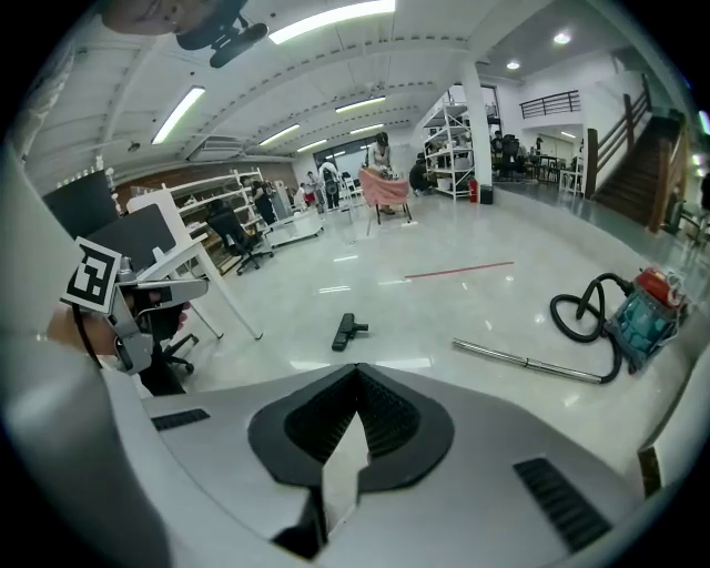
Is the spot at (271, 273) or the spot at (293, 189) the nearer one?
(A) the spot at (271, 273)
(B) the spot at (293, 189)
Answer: (A)
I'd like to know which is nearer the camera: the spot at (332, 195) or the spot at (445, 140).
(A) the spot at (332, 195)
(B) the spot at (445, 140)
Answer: (B)
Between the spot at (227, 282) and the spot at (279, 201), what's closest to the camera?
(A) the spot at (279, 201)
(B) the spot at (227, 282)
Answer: (B)
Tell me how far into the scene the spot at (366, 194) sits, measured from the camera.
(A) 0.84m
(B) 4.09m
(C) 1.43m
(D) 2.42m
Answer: (D)
